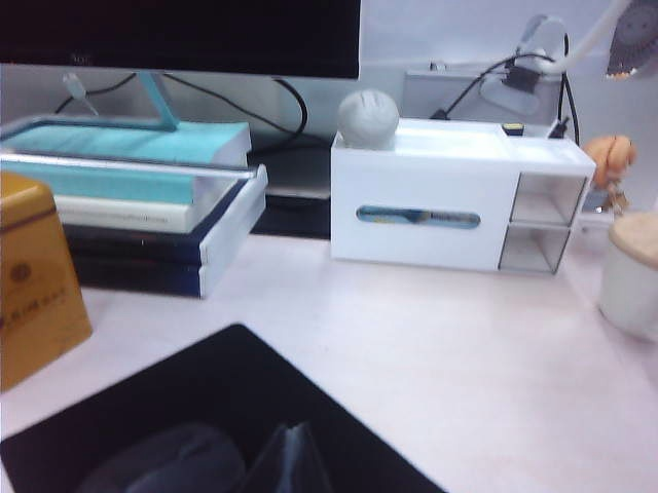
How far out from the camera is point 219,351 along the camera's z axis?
370mm

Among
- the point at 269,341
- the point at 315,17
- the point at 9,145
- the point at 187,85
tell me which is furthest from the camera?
the point at 187,85

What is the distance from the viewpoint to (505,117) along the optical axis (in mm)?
563

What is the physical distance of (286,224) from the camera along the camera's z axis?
0.567 metres

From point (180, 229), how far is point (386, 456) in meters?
0.273

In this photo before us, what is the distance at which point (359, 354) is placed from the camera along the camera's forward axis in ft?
1.221

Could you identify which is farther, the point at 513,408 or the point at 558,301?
the point at 558,301

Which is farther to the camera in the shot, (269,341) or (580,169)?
(580,169)

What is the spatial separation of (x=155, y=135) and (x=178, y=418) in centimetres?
34.4

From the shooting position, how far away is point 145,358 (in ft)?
1.192

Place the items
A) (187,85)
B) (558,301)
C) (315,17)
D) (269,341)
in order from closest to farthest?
(269,341)
(315,17)
(558,301)
(187,85)

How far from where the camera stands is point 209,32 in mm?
427

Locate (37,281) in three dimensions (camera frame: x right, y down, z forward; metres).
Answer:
(-0.209, 0.026, 0.330)

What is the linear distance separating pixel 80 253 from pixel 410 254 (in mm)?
320

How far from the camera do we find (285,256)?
1.653ft

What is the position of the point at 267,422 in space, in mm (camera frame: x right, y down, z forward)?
(-45, 118, 312)

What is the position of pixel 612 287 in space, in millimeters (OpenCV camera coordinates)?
(238, 36, 403)

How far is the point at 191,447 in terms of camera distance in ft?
0.859

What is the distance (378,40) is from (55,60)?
0.373 meters

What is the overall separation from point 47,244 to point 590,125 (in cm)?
58.2

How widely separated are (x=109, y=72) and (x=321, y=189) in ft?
0.999

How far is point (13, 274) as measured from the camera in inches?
12.36

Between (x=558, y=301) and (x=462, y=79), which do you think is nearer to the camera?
(x=558, y=301)
